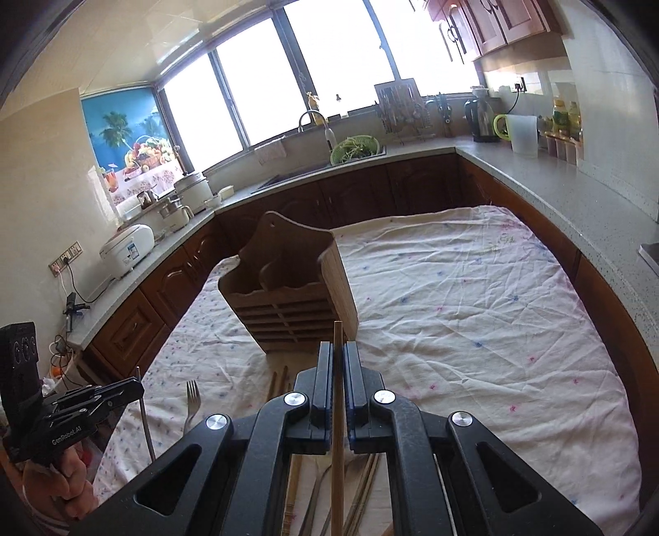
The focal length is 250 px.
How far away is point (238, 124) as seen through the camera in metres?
1.726

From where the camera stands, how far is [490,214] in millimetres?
464

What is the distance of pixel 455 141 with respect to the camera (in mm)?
1084

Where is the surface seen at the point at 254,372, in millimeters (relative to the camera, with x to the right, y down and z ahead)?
(-118, 131, 344)

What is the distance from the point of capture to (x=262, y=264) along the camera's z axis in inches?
13.29

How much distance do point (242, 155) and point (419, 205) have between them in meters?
1.432

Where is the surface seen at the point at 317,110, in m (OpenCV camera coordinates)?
(-0.118, -1.188, 1.459)

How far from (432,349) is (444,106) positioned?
4.935 feet

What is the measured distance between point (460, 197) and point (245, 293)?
119.0cm

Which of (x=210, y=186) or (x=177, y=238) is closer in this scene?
(x=177, y=238)

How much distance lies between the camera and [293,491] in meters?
0.191

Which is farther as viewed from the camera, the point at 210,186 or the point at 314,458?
the point at 210,186

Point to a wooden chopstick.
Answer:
(338, 342)

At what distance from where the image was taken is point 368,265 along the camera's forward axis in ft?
1.575

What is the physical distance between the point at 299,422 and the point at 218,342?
41.1 cm

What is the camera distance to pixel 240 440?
61mm

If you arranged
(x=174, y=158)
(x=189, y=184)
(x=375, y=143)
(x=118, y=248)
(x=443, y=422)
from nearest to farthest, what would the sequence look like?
(x=443, y=422) → (x=118, y=248) → (x=375, y=143) → (x=189, y=184) → (x=174, y=158)

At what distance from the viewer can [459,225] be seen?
1.562ft
